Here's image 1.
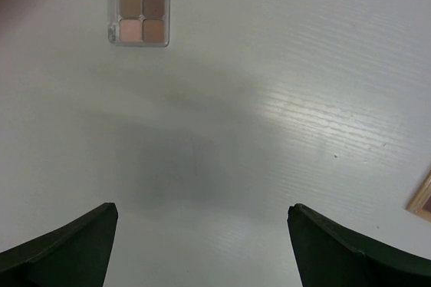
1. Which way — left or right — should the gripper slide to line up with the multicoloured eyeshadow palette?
left
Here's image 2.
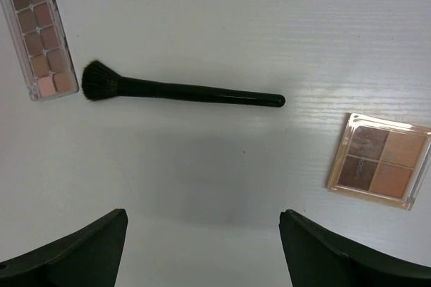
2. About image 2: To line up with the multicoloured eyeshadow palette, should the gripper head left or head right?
right
